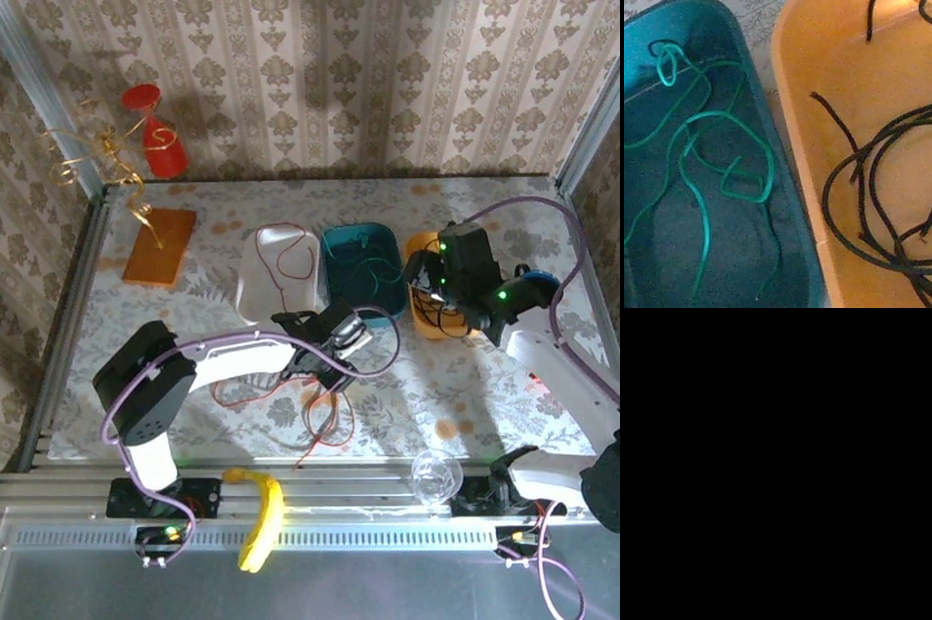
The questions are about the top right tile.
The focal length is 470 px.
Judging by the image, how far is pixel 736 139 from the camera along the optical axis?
334mm

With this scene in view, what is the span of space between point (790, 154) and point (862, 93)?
6.3 cm

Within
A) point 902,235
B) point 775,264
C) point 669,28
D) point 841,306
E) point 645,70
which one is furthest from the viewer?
point 645,70

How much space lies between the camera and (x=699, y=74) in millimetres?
352

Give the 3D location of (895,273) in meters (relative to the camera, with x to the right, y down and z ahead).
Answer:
(0.066, 0.068, 0.275)

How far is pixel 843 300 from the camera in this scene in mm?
223

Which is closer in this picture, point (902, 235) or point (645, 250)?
point (902, 235)

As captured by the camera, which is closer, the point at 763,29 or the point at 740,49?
the point at 740,49

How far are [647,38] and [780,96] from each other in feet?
0.419

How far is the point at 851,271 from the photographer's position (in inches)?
10.06

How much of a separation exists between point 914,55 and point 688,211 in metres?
0.181

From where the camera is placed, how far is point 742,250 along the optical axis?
0.308 meters

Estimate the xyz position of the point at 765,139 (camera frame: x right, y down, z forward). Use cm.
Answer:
(-0.9, -1.0, 32.4)

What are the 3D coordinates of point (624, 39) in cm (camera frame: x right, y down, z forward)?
(-10.9, -8.2, 32.5)

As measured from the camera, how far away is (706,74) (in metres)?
0.356

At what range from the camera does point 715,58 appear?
13.85 inches

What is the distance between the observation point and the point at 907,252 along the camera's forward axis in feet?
0.911

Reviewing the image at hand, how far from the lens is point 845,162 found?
10.70 inches

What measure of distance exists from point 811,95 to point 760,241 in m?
0.099

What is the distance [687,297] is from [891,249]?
0.445 ft

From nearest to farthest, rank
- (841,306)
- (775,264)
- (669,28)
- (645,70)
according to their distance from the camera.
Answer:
(841,306) → (775,264) → (669,28) → (645,70)

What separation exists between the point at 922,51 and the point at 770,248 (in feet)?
0.516

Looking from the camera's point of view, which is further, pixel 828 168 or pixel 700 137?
pixel 700 137
